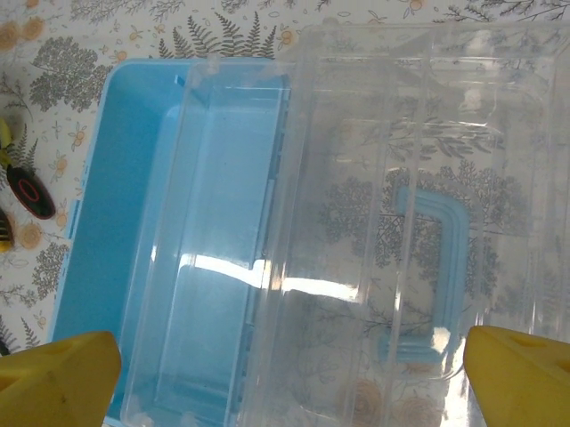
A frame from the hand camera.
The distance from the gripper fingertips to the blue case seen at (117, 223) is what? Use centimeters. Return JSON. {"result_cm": 26}
